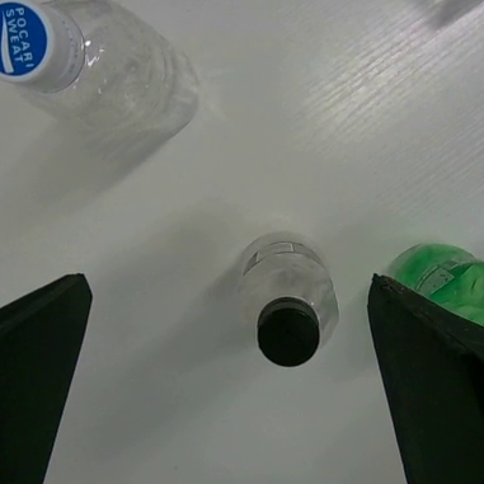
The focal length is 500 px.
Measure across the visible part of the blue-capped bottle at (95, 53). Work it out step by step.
Actual size ≈ 5.7 cm
Opposite edges: (57, 118), (123, 7)
Size in the image = √((123 − 57)² + (118 − 7)²) = 129 px
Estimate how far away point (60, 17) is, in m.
0.177
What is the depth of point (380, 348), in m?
0.138
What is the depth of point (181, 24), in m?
0.370
